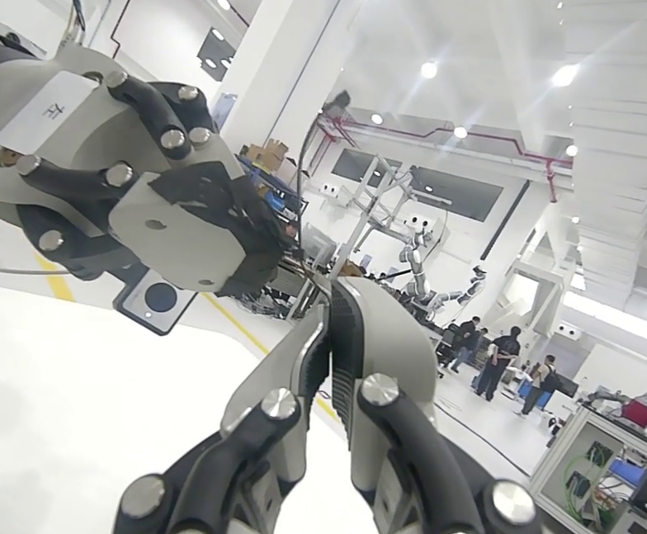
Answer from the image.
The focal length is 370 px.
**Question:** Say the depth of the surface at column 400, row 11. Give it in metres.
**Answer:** 5.304 metres.

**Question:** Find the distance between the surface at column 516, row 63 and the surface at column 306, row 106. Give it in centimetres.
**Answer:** 254.9 centimetres.

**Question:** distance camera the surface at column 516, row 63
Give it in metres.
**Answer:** 4.592 metres.

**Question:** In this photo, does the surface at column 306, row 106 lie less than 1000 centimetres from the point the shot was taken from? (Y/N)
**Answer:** Y.

